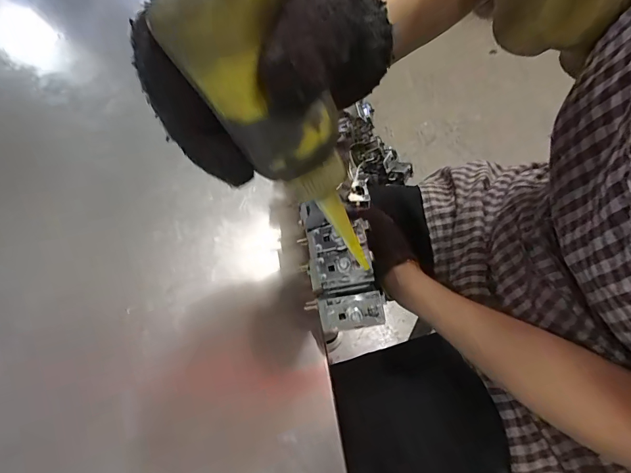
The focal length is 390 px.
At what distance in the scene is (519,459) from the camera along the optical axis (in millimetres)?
345

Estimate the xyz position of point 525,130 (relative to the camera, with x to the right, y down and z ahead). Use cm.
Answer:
(71.8, -36.3, 132.5)

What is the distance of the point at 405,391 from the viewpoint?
1.546ft

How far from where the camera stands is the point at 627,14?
236mm

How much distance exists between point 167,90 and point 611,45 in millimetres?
271

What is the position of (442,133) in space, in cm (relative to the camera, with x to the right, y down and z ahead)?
(45.1, -36.6, 138.1)

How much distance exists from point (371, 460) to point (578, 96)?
39.5 cm

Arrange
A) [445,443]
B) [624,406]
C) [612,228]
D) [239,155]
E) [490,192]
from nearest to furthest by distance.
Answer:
[239,155] < [612,228] < [624,406] < [445,443] < [490,192]

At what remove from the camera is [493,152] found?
4.479 ft

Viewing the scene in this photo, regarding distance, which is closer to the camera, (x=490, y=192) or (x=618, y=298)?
(x=618, y=298)

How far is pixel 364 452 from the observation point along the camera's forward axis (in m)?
0.430

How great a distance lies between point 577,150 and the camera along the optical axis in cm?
26.7

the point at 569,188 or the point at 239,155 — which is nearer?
the point at 239,155

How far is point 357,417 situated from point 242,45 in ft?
1.452

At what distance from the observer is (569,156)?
0.906 ft

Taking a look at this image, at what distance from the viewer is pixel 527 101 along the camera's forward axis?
1.309 m

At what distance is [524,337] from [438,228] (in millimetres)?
187

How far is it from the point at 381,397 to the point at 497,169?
0.357m

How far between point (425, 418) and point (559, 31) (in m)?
0.393

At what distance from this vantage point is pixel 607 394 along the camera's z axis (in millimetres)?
272

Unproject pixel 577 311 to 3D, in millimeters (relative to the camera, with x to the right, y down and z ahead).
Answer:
(229, 65, 339)

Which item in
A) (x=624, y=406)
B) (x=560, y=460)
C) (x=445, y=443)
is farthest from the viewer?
(x=445, y=443)

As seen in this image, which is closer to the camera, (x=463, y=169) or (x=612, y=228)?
(x=612, y=228)
